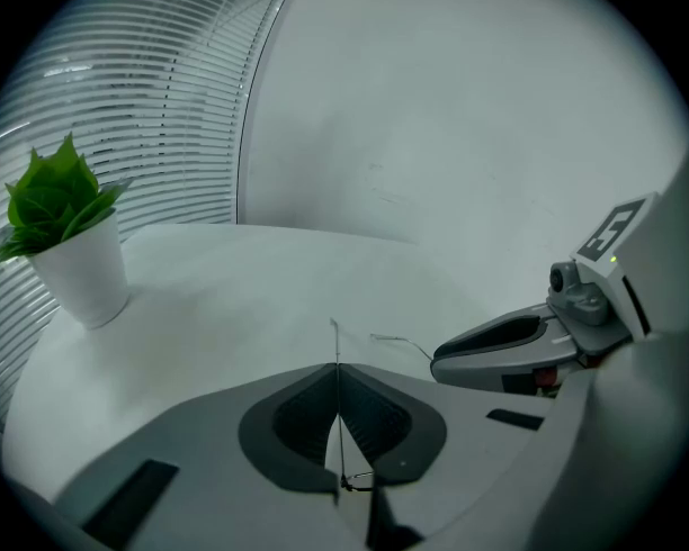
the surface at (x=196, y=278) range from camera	18 centimetres
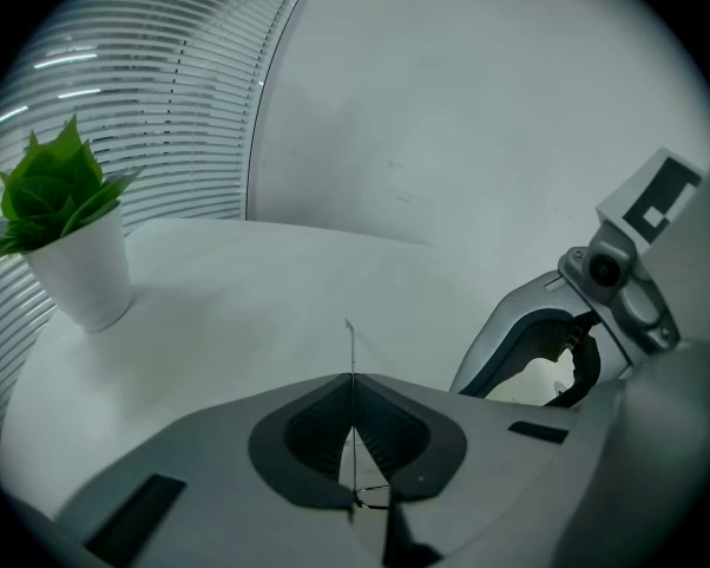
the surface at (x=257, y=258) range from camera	24 centimetres
